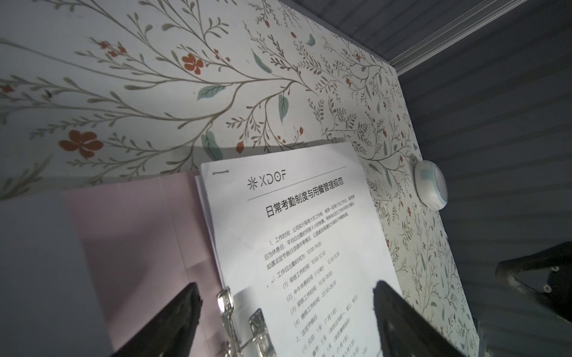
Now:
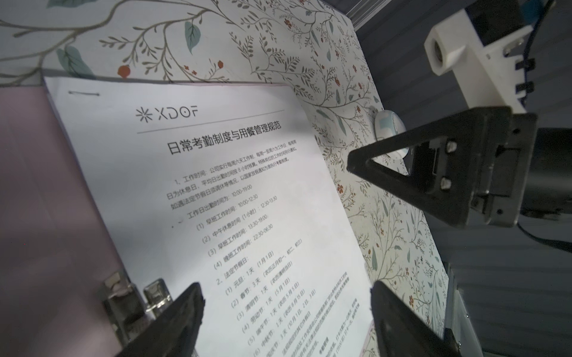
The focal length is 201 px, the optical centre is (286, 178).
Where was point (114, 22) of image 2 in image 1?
[235, 104]
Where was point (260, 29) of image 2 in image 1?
[329, 92]
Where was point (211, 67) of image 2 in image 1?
[295, 134]
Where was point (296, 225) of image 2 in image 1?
[352, 282]
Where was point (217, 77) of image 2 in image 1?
[299, 143]
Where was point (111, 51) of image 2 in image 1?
[233, 130]
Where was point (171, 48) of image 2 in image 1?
[269, 121]
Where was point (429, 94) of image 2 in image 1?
[471, 146]
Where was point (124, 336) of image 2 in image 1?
out of view
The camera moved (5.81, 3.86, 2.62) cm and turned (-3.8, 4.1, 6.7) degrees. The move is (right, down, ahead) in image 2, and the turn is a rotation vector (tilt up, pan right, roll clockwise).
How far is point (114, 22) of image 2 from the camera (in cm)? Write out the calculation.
Match in image 1: (235, 104)
Lens distortion: small, but non-square pixels can throw off triangulation
Depth by eye: about 14.4 cm
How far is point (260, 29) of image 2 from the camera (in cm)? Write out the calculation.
Match in image 1: (329, 92)
Lens distortion: small, but non-square pixels can throw off triangulation
Depth by eye: about 25.7 cm
